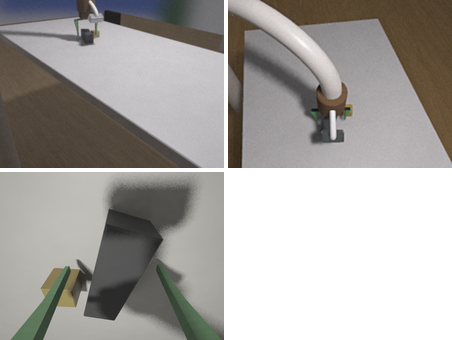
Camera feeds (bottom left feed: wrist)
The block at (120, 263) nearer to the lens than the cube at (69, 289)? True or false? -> true
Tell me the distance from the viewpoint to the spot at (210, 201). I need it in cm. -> 8.7 cm
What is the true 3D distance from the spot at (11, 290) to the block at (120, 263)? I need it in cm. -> 17.2 cm
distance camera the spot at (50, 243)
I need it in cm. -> 11.4 cm
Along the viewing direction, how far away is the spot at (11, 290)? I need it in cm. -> 16.0 cm
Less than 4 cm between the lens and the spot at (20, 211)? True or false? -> false
